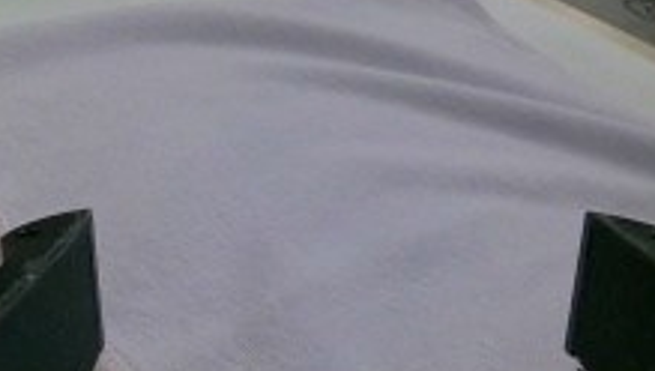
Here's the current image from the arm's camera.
Query: distance camera the surface at (124, 309)
Result: roughly 0.192m
Query: Checking: how far is the surface at (542, 175) from my camera right now?
Result: roughly 0.322m
Query: Estimate the distance that separates the surface at (124, 309) and the surface at (590, 73).
Result: roughly 0.356m
